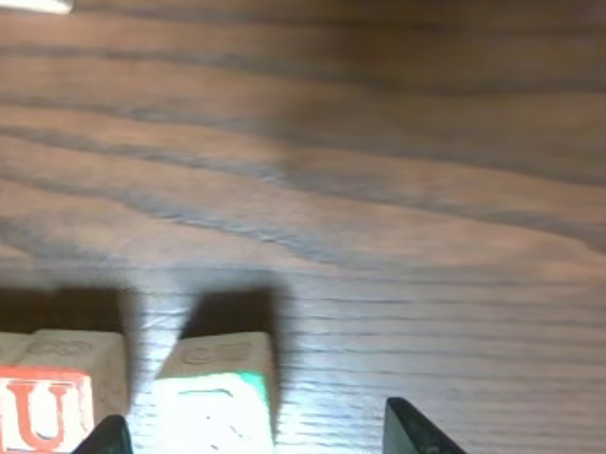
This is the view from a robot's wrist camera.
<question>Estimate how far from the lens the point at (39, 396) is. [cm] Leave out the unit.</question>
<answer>14.9</answer>
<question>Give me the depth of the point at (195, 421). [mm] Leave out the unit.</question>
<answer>148</answer>
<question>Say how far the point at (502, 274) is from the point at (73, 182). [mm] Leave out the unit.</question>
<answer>131</answer>
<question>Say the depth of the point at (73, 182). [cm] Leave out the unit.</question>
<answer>17.0</answer>
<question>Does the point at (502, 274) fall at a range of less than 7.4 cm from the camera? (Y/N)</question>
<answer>N.</answer>
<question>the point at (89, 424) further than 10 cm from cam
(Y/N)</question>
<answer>Y.</answer>
